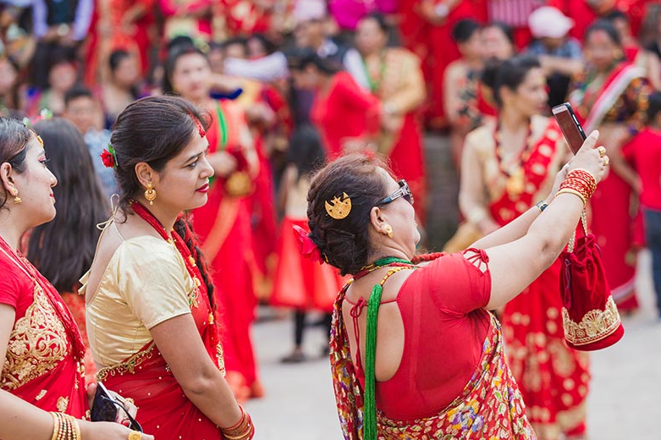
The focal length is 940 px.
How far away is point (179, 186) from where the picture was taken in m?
2.54

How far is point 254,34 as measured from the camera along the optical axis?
9652mm

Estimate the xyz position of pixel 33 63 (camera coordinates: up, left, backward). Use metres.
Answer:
(1.64, 3.11, -9.89)

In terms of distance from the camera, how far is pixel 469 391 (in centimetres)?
238

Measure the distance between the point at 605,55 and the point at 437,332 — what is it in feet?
17.0

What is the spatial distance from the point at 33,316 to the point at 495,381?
117 cm

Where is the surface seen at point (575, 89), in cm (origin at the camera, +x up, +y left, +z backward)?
(103, -193, -734)

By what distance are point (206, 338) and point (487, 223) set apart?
2410 mm

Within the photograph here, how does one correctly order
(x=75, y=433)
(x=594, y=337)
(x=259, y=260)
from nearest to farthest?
(x=75, y=433) < (x=594, y=337) < (x=259, y=260)

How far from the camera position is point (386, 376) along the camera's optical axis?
7.90 feet

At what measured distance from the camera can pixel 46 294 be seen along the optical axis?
2.33 meters

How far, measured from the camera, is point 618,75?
6.77m

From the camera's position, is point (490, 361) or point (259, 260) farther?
point (259, 260)

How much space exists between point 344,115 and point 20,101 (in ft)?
11.8

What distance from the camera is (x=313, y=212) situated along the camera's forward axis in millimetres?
2484

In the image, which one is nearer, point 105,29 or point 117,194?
point 117,194

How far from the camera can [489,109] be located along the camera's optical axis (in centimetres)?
829

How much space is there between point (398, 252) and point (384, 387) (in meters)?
0.35

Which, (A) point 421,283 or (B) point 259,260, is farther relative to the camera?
(B) point 259,260

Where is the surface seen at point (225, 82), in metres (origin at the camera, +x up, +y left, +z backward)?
(0.97, 0.74, -6.65)

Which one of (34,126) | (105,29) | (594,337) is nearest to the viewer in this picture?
(594,337)

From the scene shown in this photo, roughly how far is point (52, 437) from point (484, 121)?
5643 mm

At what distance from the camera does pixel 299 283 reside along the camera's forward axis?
663 cm
